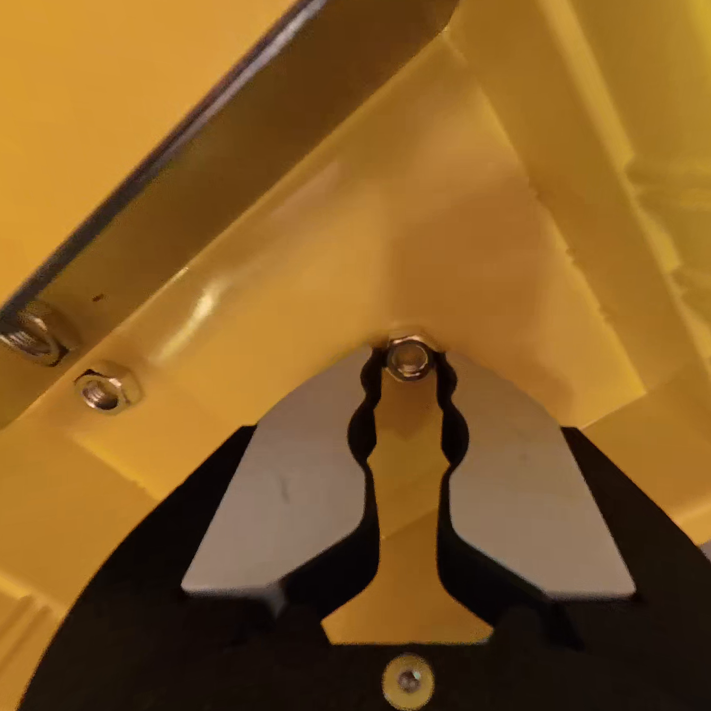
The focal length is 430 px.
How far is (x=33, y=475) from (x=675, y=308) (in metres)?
0.199

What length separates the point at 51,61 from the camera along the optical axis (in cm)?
12.5

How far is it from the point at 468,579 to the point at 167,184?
0.247 feet

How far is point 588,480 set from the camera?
73mm

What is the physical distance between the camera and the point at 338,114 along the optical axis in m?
0.111

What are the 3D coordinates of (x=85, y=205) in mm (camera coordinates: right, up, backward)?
(-75, 41, -139)

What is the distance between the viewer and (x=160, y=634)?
0.191ft

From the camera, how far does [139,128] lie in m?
0.129

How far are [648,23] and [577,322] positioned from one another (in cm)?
9.9

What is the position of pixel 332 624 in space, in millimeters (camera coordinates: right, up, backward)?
(-7, -111, -169)

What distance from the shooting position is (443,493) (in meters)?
0.075

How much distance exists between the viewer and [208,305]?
5.85 inches

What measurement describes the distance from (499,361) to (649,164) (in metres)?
0.086

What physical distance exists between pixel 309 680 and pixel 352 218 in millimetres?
115

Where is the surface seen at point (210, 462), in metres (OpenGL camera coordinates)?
(-0.027, -0.022, -0.088)

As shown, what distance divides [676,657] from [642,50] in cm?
8.0

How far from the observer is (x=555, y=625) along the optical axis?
0.056 metres

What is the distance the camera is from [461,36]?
10.6 centimetres
